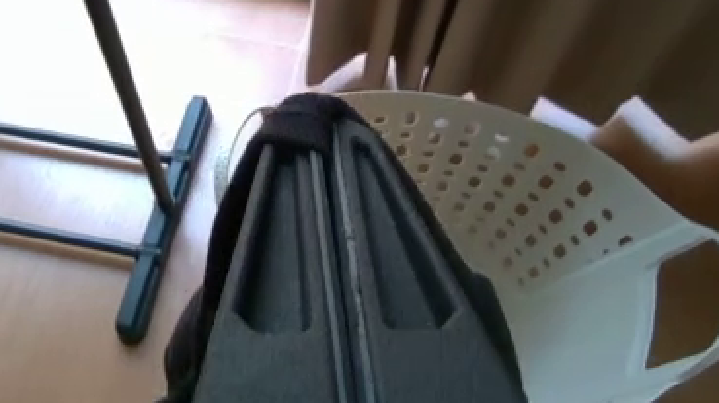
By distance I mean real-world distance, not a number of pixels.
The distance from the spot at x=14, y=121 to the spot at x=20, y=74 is ten centimetres.
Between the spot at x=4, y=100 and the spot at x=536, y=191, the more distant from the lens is the spot at x=4, y=100.
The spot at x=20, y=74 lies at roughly one hundred five centimetres from the camera.
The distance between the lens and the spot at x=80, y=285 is ninety centimetres.
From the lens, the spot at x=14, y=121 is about one hundred one centimetres away.
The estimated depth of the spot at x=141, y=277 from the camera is eighty-nine centimetres.
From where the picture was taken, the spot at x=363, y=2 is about ninety-three centimetres away.
